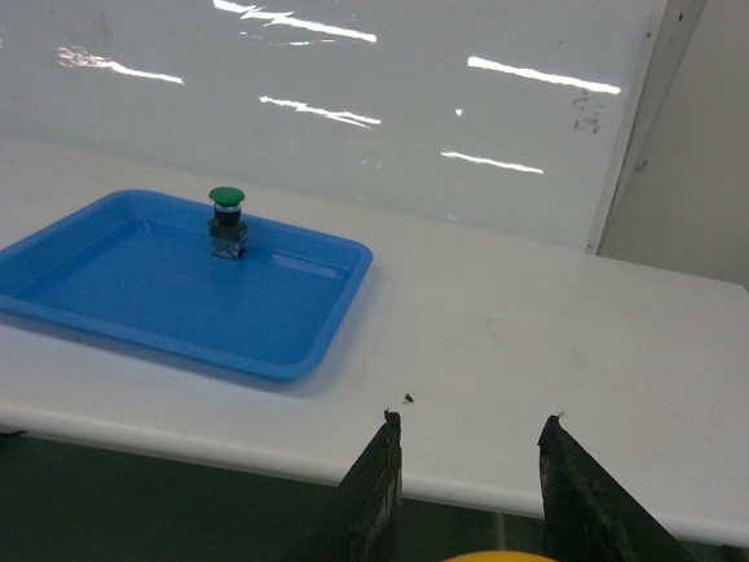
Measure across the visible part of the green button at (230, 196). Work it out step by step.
Real size ≈ 3.7 cm
Edges: (210, 196), (245, 196)
Size in the image = 245 − 210 = 35 px
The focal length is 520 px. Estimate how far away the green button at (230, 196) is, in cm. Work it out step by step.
Distance from the camera = focal length × real size ÷ size in the image = 520 × 3.7 ÷ 35 = 55.0 cm
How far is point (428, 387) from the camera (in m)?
0.496
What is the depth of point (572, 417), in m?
0.505
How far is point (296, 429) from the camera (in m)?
0.425
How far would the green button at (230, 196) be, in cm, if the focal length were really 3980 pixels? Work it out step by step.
Distance from the camera = focal length × real size ÷ size in the image = 3980 × 3.7 ÷ 35 = 420.7 cm
